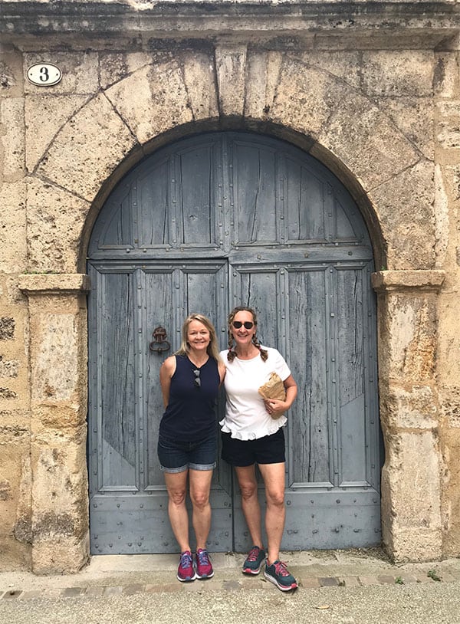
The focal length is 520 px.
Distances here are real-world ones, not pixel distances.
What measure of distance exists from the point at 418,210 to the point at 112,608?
2.85 metres

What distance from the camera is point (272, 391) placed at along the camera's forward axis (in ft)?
9.84

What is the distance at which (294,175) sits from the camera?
343 centimetres

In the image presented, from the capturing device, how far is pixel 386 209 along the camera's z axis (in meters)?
3.18

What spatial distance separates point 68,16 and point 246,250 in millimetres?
1716

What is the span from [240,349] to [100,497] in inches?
52.9

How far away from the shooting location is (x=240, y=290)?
11.1 ft

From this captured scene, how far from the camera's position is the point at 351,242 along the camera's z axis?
340 cm

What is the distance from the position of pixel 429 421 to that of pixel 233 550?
1491 millimetres

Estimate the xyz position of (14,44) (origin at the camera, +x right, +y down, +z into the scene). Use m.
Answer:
(-1.31, -1.63, 3.17)

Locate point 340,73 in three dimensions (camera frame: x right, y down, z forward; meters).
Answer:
(0.68, -1.46, 3.20)

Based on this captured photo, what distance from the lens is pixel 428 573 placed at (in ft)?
9.98

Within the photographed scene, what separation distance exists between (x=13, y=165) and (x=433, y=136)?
2.59 m

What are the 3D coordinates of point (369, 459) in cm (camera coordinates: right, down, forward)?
(90, 96, 338)

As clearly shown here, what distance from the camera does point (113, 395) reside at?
338 centimetres

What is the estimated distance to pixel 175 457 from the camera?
10.0 feet

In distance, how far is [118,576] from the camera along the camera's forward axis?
3090mm

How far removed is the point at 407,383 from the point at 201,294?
140 centimetres
